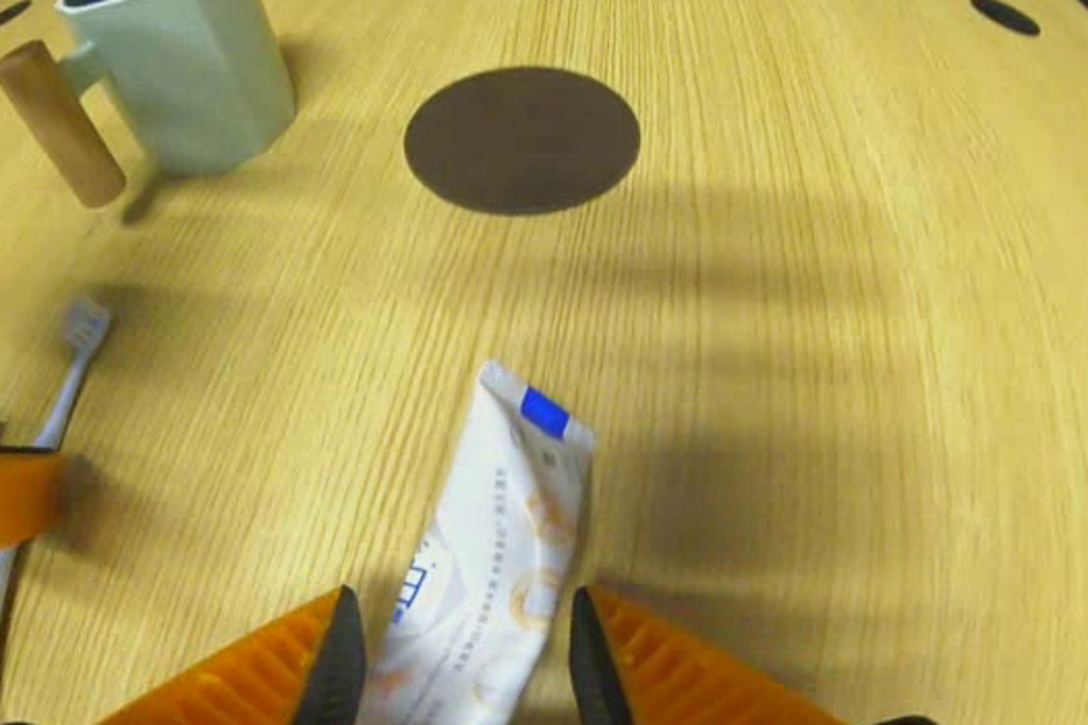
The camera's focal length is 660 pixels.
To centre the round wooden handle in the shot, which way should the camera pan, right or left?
left

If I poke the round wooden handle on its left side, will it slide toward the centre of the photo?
yes

